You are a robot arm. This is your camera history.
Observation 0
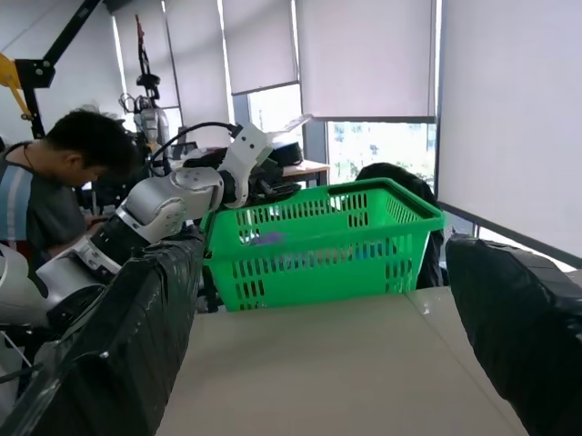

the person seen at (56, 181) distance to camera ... 98.6 centimeters.
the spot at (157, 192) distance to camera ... 36.3 centimeters.
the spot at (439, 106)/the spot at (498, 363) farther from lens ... The spot at (439, 106).
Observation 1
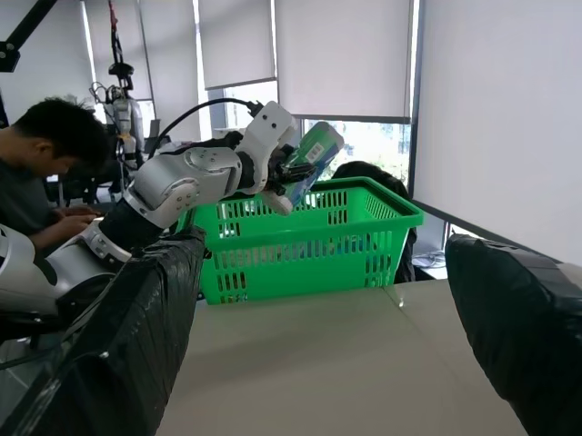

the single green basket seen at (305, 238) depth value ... 53.0 centimeters.
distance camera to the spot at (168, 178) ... 33.0 centimeters.
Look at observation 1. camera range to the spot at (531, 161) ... 75.5 centimeters.
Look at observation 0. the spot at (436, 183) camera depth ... 101.2 centimeters.
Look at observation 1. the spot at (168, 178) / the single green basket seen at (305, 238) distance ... 25.1 centimeters.
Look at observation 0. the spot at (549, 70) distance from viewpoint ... 71.6 centimeters.
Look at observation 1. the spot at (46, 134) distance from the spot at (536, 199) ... 125.8 centimeters.
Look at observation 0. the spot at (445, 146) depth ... 97.0 centimeters.
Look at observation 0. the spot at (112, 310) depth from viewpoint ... 6.0 centimeters.
